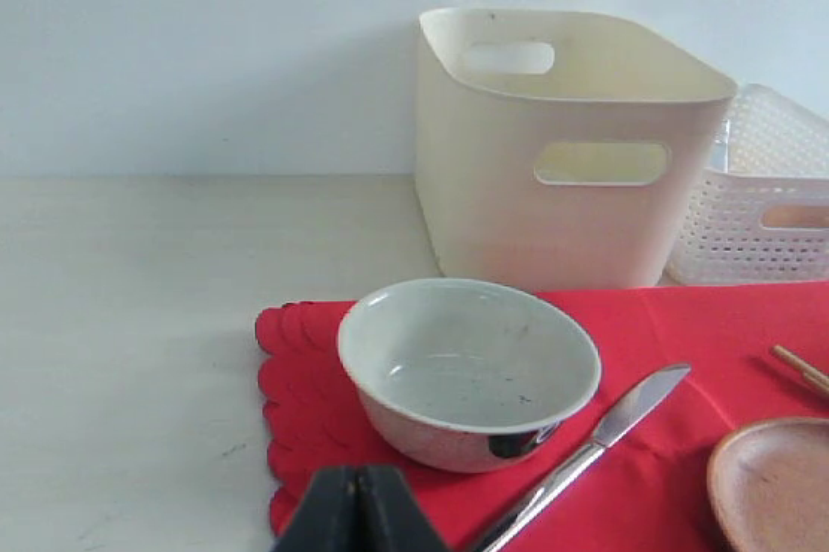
distance from fingertips to the knife at (647, 394) (mm): 320
the bowl at (468, 369) horizontal side vs hand: right
